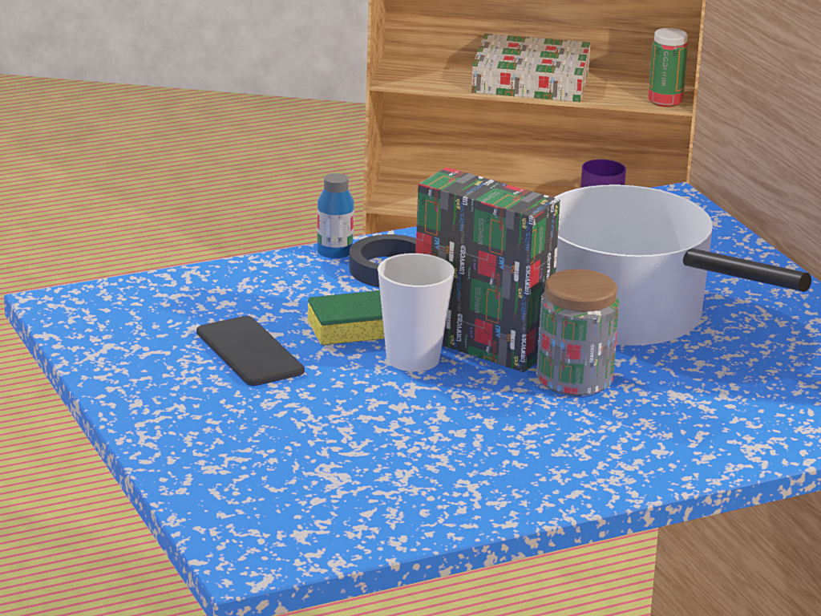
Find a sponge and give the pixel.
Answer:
(346, 317)

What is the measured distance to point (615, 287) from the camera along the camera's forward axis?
8.735ft

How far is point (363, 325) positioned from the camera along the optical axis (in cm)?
277.9

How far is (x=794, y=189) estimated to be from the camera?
9.888ft

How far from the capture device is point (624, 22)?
183.03 inches

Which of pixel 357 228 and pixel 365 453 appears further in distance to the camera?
pixel 357 228

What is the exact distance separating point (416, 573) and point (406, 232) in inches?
29.84

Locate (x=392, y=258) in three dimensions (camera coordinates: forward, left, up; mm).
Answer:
(2730, 20, 55)

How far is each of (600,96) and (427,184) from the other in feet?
6.224

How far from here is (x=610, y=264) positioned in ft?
9.042

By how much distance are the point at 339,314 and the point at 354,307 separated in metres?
0.024

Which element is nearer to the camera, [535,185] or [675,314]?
[675,314]

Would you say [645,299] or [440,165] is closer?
[645,299]

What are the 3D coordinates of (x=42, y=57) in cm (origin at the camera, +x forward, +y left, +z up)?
(592.8, 89.7, 61.2)

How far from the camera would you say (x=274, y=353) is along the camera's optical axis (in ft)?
8.988

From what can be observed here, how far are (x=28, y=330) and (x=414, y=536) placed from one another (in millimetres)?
614

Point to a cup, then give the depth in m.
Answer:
(414, 309), 2.683 m

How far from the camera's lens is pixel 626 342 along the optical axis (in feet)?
9.186

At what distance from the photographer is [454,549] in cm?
240.0
